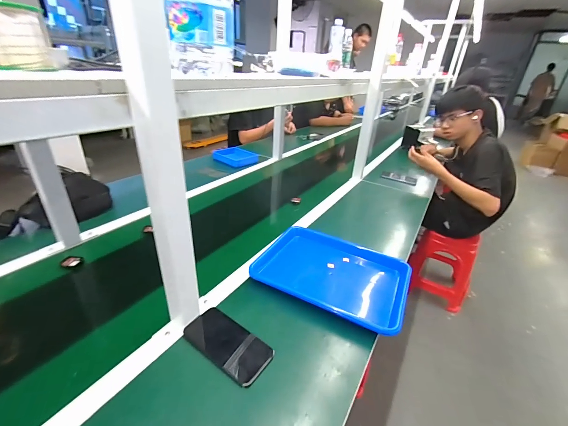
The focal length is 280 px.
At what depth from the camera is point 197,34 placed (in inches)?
16.63

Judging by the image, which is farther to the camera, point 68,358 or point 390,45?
point 390,45

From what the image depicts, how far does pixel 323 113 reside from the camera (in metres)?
2.146

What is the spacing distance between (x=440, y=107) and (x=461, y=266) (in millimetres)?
770

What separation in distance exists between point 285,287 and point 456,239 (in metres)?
1.145

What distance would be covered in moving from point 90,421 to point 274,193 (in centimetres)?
116.7

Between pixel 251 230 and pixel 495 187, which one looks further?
pixel 495 187

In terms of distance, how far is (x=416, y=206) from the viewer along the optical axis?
43.60 inches

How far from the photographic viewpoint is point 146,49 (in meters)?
0.302

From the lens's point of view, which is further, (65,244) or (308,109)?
(308,109)

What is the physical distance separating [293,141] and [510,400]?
1.696 meters

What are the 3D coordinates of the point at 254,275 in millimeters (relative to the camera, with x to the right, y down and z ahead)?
(-66, 139, 613)

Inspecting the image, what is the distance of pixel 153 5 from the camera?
0.956 ft

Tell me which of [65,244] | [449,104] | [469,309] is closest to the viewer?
[65,244]

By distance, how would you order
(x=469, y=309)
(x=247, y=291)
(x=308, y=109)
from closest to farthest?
(x=247, y=291), (x=469, y=309), (x=308, y=109)

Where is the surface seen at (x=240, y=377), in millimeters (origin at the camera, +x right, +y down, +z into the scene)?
(-71, 268, 448)

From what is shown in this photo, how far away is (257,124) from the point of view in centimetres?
181.2

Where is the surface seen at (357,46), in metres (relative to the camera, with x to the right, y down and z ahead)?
(0.666, -1.506, 2.490)

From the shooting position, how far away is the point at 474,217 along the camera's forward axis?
127.1 centimetres

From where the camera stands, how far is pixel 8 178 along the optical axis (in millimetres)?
904

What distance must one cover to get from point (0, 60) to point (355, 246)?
0.737m

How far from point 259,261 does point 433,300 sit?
1.211m

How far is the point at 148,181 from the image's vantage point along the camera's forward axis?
38.0 centimetres
